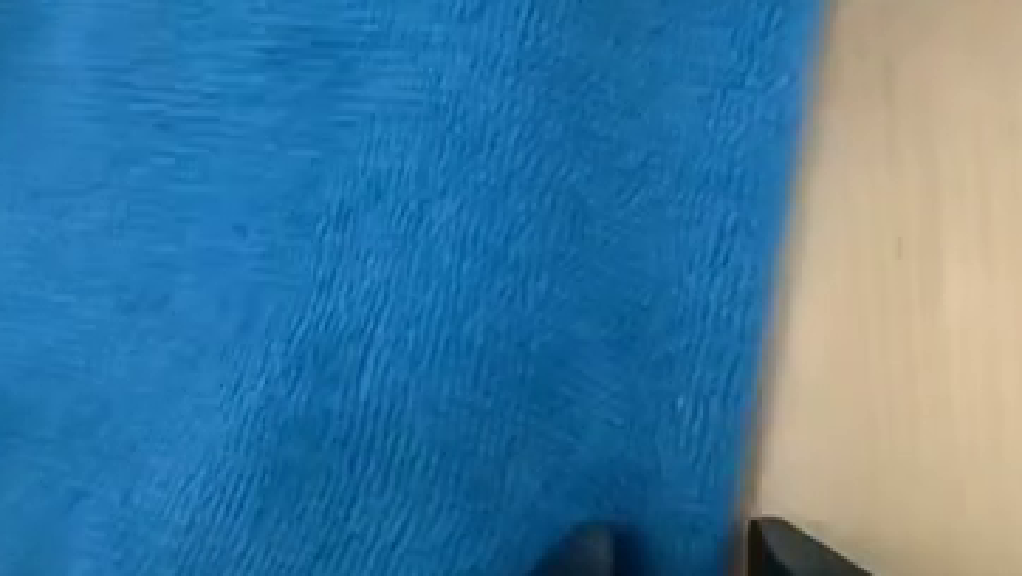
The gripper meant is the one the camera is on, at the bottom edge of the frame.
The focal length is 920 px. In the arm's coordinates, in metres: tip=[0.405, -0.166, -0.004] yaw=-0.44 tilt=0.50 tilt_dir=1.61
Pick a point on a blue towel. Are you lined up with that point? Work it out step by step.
Blue towel: pixel (295, 326)
Where the gripper would land: (676, 563)
Error right in the picture ≈ -0.052 m
Error up in the picture ≈ 0.032 m
Picture right, in the arm's axes = (cos(yaw), sin(yaw)) = (cos(-0.44), sin(-0.44)) = (0.905, -0.426)
Picture up, in the arm's axes = (-sin(yaw), cos(yaw)) = (0.426, 0.905)
Move = error right × picture right + error up × picture up = -0.052 × (0.905, -0.426) + 0.032 × (0.426, 0.905) = (-0.033, 0.051) m
New position = tip + move = (0.405, -0.166) + (-0.033, 0.051) = (0.372, -0.115) m
Distance to move = √((-0.033)² + 0.051²) = 0.061 m
Lined up (within 0.02 m)? 0.061 ≥ 0.02, so no
